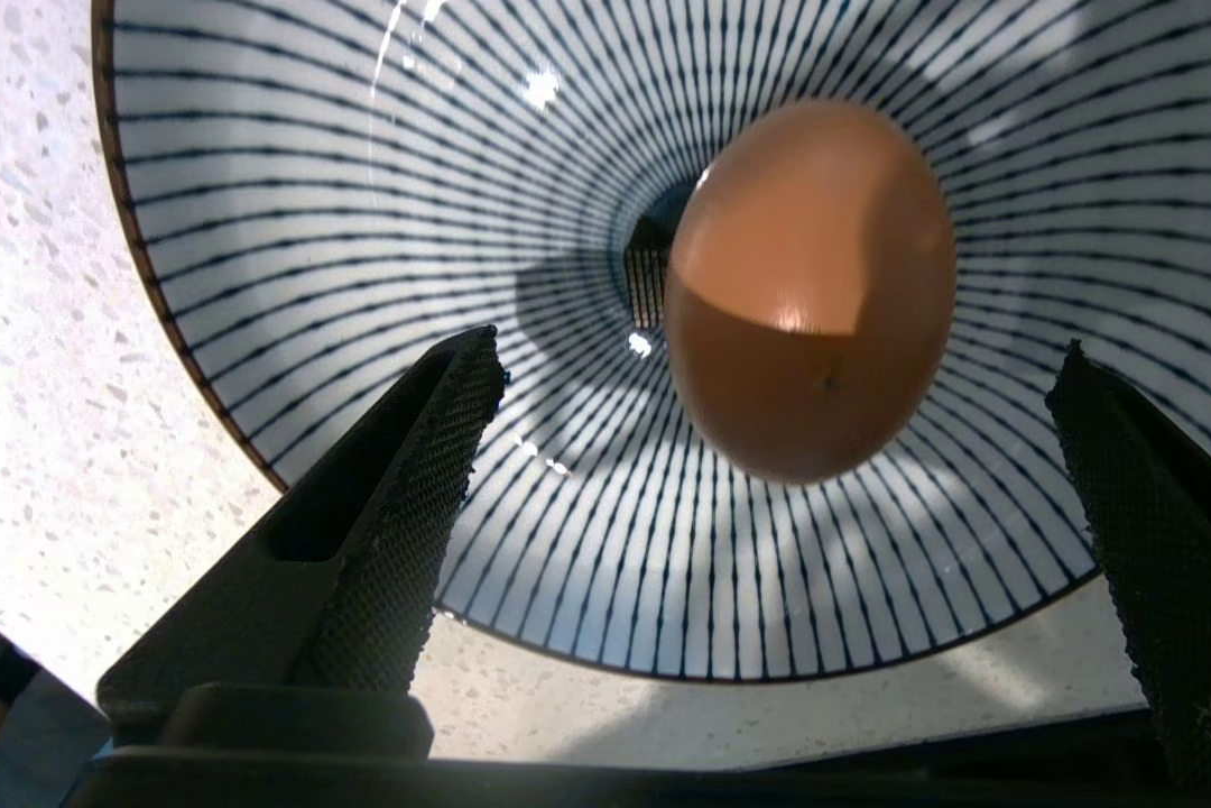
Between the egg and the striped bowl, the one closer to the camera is the egg.
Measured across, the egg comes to 4 cm.
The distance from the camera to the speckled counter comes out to 17 cm.
